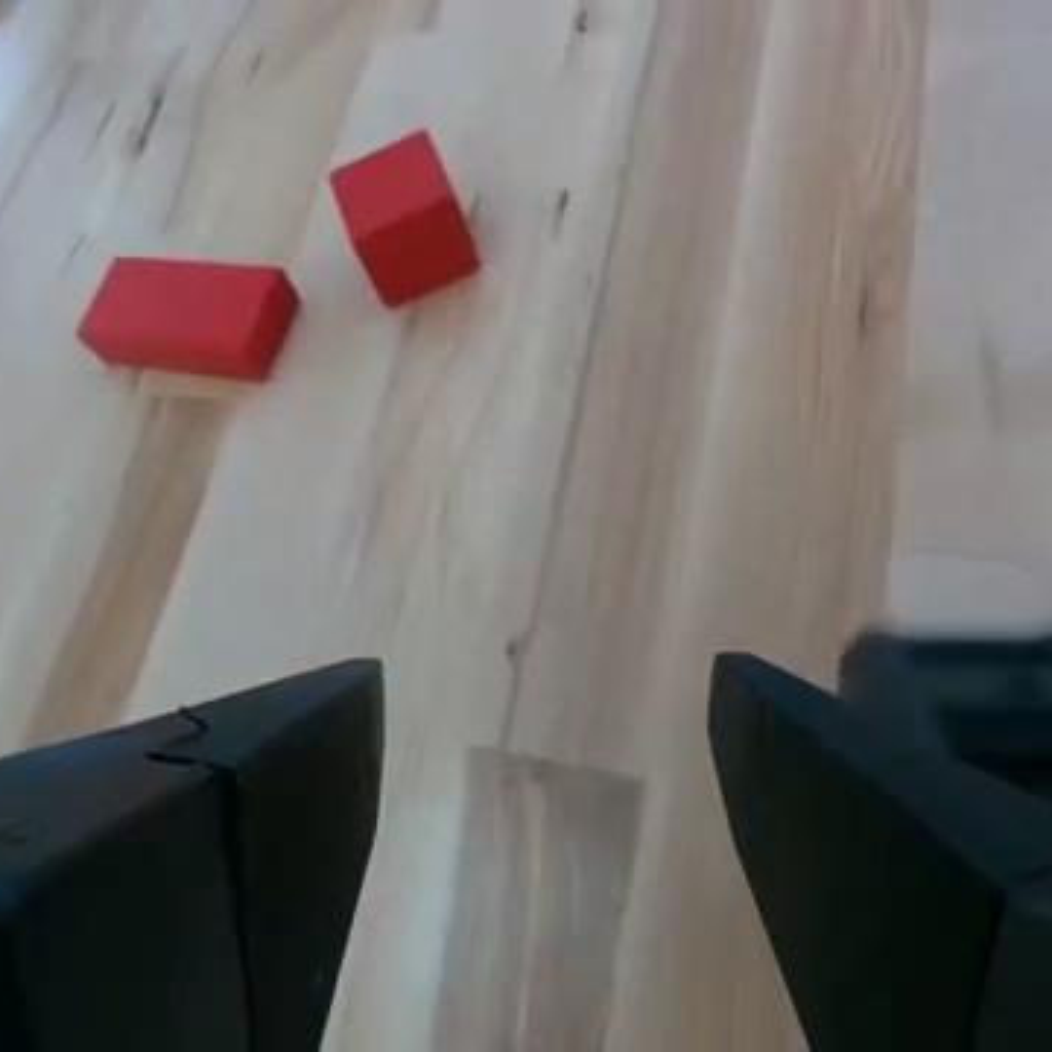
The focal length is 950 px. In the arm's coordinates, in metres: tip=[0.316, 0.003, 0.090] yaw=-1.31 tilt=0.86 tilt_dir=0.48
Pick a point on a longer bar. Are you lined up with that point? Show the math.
Longer bar: pixel (188, 317)
Spot straight below the gripper: (624, 850)
Gap right in the picture ≈ -0.111 m
Gap up in the picture ≈ 0.149 m
Picture right, in the arm's axes = (cos(yaw), sin(yaw)) = (cos(-1.31), sin(-1.31)) = (0.258, -0.966)
Picture up, in the arm's axes = (-sin(yaw), cos(yaw)) = (0.966, 0.258)
Move = gap right · picture right + gap up · picture up = -0.111 · (0.258, -0.966) + 0.149 · (0.966, 0.258) = (0.115, 0.146) m
Goal = tip + move = (0.316, 0.003) + (0.115, 0.146) = (0.431, 0.149) m
Length of the move = √(0.115² + 0.146²) = 0.186 m
Lined up (within 0.02 m)? 0.186 ≥ 0.02, so no
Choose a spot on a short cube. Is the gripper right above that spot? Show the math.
Short cube: pixel (401, 214)
Spot straight below the gripper: (624, 850)
Gap right in the picture ≈ -0.043 m
Gap up in the picture ≈ 0.157 m
Picture right, in the arm's axes = (cos(yaw), sin(yaw)) = (cos(-1.31), sin(-1.31)) = (0.258, -0.966)
Picture up, in the arm's axes = (-sin(yaw), cos(yaw)) = (0.966, 0.258)
Move = gap right · picture right + gap up · picture up = -0.043 · (0.258, -0.966) + 0.157 · (0.966, 0.258) = (0.141, 0.082) m
Goal = tip + move = (0.316, 0.003) + (0.141, 0.082) = (0.457, 0.085) m
Length of the move = √(0.141² + 0.082²) = 0.163 m
Lined up (within 0.02 m)? 0.163 ≥ 0.02, so no
